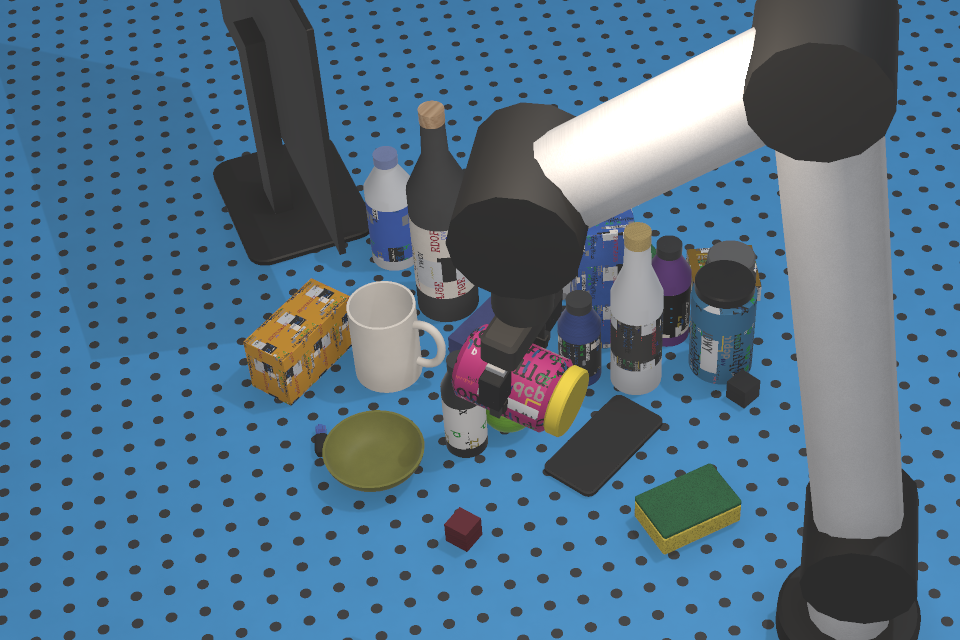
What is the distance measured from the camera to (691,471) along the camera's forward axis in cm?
191.0

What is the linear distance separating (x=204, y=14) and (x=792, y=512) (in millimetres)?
1248

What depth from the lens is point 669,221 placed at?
7.383 feet

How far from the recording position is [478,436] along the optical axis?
1.97 m

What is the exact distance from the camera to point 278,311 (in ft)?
6.76

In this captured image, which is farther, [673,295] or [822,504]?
[673,295]

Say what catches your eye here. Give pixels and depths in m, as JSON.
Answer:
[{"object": "cube", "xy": [743, 388], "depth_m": 2.001}, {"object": "jar", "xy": [722, 321], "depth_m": 1.963}]

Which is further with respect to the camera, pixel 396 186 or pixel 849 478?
pixel 396 186

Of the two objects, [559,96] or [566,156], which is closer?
[566,156]

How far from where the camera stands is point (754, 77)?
4.121 ft

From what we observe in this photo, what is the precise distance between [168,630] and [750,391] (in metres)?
0.70

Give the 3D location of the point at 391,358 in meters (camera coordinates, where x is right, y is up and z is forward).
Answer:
(-0.103, -0.045, 2.023)

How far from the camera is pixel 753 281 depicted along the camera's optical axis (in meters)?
1.96

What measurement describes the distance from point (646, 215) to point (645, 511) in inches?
20.35

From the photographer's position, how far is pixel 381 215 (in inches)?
84.57

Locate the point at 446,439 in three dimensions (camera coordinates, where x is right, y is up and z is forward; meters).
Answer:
(-0.038, -0.136, 1.985)

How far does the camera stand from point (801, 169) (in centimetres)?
133.6

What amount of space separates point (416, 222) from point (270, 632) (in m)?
0.51
